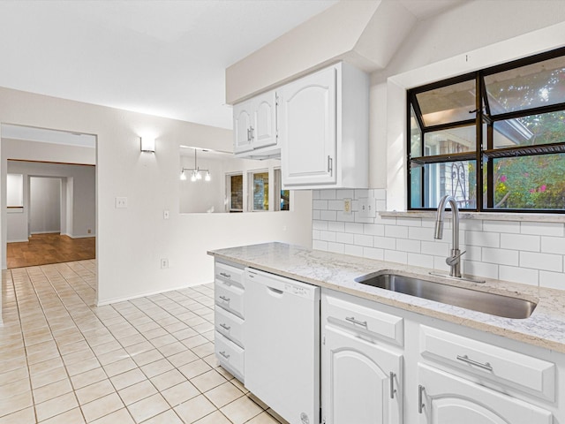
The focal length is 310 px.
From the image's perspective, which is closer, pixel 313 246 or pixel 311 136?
pixel 311 136

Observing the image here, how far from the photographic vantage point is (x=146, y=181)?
158 inches

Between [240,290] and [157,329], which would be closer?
[240,290]

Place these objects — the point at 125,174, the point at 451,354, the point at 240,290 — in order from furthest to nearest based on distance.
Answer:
the point at 125,174
the point at 240,290
the point at 451,354

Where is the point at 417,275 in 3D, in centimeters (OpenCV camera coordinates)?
(73, 34, 169)

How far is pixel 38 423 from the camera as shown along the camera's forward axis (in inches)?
68.6

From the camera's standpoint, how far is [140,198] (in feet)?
13.0

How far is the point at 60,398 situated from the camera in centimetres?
196

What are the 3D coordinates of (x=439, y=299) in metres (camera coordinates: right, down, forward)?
(0.82, 0.46, 1.62)

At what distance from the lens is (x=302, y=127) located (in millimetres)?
2086

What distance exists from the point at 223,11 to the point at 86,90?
2.04 metres

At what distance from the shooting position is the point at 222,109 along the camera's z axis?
385 cm

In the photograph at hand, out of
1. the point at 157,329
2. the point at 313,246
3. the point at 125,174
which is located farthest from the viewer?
the point at 125,174

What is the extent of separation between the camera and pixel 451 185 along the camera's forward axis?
201cm

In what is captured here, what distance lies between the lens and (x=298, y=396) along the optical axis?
1.58 meters

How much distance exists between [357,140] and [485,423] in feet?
5.03

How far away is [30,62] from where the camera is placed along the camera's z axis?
2572 millimetres

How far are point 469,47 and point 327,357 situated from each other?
1777 millimetres

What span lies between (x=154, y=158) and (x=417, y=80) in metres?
3.28

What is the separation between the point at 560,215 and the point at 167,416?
2.28m

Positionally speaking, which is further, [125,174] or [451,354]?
[125,174]

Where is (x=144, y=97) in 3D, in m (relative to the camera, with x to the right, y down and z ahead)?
(-1.52, -1.25, 3.40)

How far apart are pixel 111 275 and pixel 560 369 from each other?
4.05m
